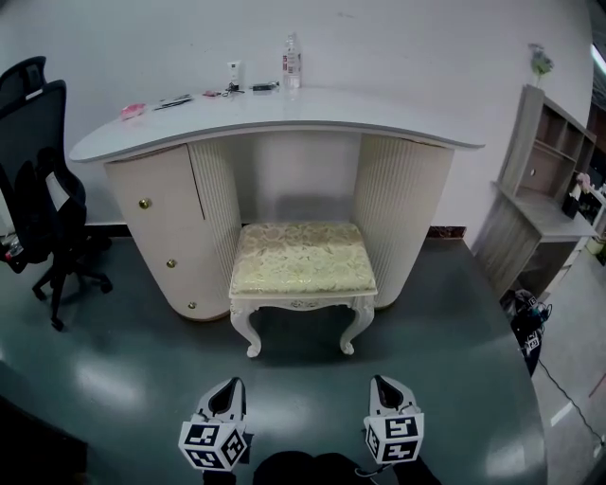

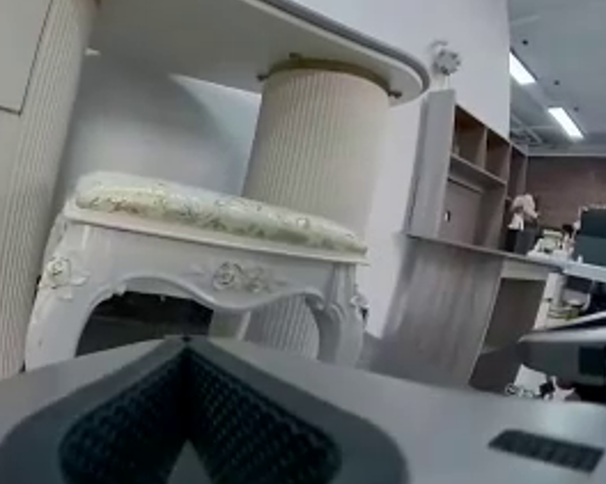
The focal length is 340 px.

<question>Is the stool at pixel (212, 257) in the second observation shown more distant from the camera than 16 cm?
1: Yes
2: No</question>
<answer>1</answer>
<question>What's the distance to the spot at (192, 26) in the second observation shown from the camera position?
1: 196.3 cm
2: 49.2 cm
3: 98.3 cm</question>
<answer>2</answer>
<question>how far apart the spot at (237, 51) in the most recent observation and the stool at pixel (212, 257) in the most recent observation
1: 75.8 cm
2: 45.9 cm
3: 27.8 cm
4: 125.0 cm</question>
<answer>2</answer>
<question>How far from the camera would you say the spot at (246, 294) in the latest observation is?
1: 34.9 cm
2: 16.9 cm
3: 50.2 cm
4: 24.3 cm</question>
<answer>1</answer>
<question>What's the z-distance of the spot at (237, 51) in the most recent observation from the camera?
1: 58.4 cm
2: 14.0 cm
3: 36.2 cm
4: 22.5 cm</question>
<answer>1</answer>
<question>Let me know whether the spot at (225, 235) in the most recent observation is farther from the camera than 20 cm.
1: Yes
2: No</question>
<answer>1</answer>
